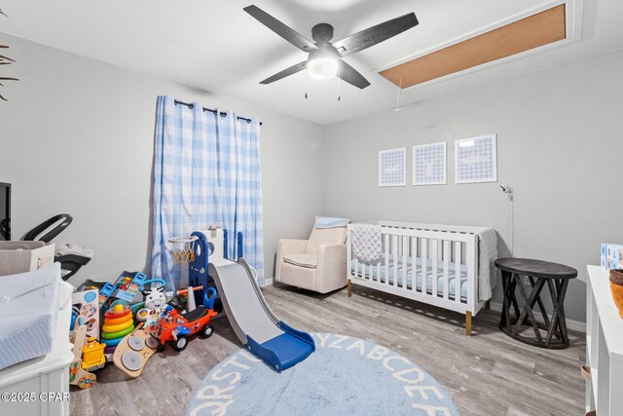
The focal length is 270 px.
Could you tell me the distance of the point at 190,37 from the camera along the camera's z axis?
2080 millimetres

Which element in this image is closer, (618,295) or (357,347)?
(618,295)

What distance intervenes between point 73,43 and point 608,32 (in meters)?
4.14

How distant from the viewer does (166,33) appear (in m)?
2.04

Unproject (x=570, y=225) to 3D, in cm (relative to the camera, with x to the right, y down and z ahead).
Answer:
(235, 16, 244)

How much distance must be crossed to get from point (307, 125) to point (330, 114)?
0.47 meters

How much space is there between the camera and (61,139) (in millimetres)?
2279

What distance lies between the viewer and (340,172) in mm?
4289

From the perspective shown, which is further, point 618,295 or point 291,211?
point 291,211

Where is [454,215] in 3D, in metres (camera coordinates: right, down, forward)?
(1.65, 0.09, 3.11)

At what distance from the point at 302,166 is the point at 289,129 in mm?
582

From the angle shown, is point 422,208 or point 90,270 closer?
point 90,270

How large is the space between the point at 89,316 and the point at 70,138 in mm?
1509

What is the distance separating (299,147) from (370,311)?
2521 mm

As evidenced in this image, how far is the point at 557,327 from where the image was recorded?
2373mm

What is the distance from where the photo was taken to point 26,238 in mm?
2016

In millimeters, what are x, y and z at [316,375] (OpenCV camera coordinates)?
(36, 1121, 1803)

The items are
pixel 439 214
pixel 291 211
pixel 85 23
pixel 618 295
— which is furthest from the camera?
pixel 291 211

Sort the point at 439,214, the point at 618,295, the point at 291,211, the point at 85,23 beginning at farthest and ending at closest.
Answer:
1. the point at 291,211
2. the point at 439,214
3. the point at 85,23
4. the point at 618,295

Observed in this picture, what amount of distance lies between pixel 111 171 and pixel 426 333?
3.24m

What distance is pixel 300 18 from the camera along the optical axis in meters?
1.84

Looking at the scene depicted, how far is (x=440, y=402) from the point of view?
155 cm

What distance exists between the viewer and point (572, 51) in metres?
2.25
